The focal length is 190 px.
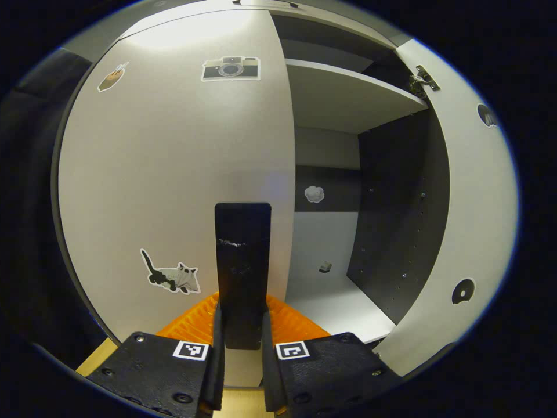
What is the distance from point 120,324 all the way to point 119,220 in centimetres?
17.4

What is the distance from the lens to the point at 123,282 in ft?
0.385

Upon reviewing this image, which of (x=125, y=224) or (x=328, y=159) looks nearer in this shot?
(x=125, y=224)

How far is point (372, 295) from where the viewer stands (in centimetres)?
34.8

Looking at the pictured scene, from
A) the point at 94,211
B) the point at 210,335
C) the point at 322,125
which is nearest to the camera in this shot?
the point at 210,335

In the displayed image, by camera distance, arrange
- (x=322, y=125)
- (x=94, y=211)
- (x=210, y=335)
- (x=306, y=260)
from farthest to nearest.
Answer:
(x=306, y=260), (x=322, y=125), (x=94, y=211), (x=210, y=335)

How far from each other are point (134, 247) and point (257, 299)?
0.360 feet

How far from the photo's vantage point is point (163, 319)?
0.427 ft

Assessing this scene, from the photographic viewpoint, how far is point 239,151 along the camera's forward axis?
4.61 inches

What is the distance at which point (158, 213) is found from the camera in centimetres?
11.5

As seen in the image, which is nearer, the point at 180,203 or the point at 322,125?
the point at 180,203

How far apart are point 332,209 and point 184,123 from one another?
38.6cm

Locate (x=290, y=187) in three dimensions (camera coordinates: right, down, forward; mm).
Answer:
(8, -17, 125)

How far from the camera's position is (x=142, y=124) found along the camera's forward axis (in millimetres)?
102

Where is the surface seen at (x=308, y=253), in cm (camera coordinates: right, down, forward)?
(7.8, 12.3, 44.3)

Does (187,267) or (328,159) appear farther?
(328,159)

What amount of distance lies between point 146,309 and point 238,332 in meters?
0.106

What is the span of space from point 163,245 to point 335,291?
16.39 inches

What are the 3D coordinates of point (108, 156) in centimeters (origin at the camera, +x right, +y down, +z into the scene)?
(-13.8, -5.3, 10.0)

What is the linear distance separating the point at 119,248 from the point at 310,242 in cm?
39.2

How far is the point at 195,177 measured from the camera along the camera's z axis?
0.115m

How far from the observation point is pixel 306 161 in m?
0.405

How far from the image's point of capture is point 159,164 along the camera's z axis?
4.32 inches
